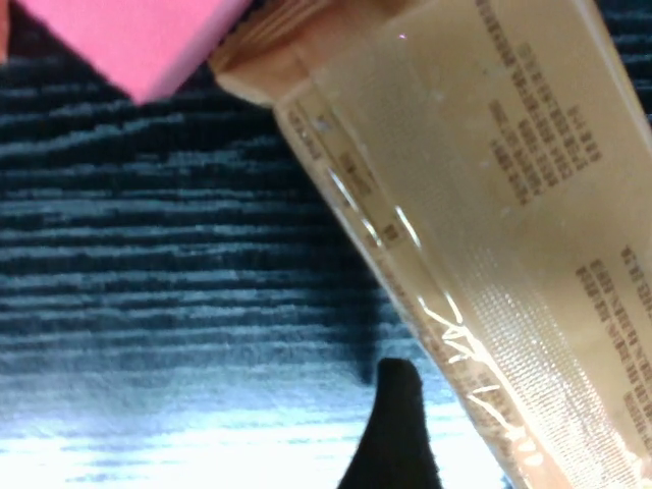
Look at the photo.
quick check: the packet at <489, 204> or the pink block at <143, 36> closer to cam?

the pink block

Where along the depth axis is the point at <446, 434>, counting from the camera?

13.8cm

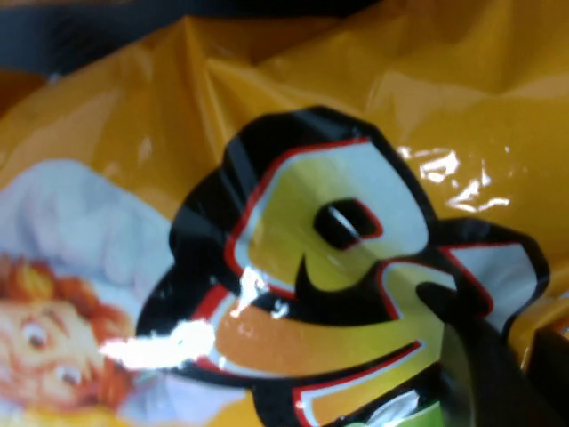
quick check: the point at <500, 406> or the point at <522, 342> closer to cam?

the point at <500, 406>

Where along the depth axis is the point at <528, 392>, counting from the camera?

8.0cm

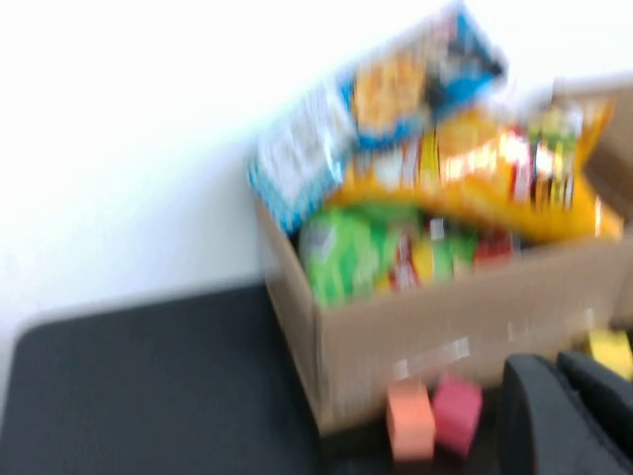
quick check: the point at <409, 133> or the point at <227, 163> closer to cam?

the point at <409, 133>

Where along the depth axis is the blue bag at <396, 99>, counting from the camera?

50.5cm

